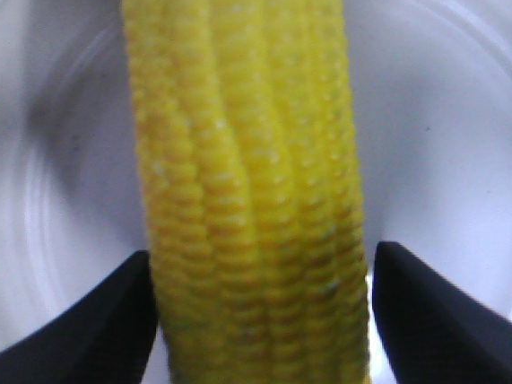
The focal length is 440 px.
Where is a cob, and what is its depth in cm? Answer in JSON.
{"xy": [249, 201], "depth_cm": 8.4}
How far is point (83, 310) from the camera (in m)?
0.086
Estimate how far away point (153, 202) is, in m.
0.091
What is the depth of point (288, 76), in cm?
8.7
